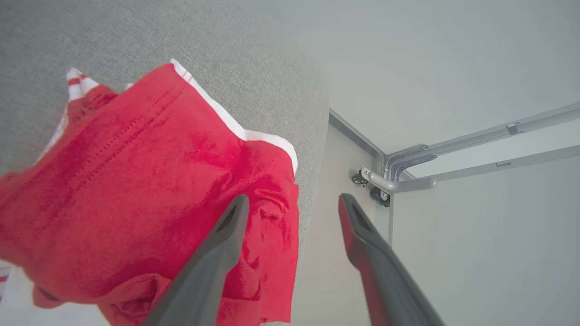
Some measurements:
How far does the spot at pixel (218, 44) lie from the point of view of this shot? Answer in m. I'd estimate 0.260 meters.
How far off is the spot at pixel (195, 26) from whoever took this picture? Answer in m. About 0.245 meters from the camera.
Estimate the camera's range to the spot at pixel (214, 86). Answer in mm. Maybe 239 millimeters.
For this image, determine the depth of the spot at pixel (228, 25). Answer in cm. 28.0 centimeters.
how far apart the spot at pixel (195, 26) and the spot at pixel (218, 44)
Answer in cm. 2.8 centimeters or so.
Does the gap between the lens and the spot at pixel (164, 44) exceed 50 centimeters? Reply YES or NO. NO
